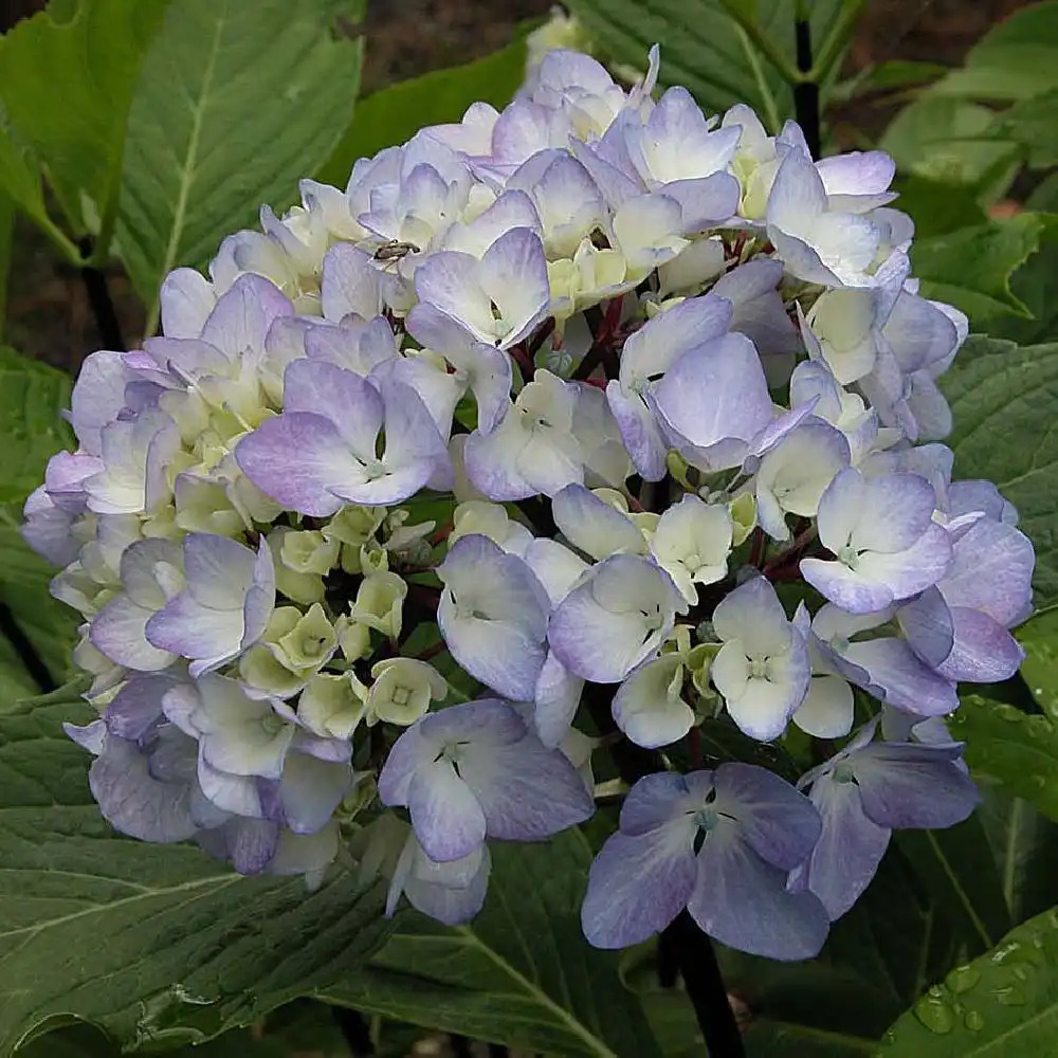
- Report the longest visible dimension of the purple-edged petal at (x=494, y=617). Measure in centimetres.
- I'd say 2.5 centimetres.
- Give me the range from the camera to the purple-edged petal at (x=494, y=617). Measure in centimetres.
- Around 31.7 centimetres.
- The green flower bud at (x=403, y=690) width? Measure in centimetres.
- Somewhere near 1.2 centimetres.
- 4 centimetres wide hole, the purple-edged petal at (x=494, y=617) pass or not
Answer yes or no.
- yes
